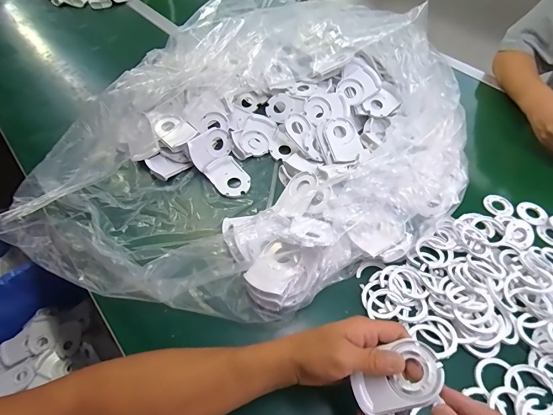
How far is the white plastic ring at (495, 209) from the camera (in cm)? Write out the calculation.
Edge pixels: (483, 199), (513, 213)
Real size ~ 5.4 cm
Apparent size = sqrt((513 - 483)**2 + (213 - 199)**2) = 33 px
Focal length ~ 340 px
Distance = focal length * real size / apparent size = 340 * 5.4 / 33 = 55.6 cm
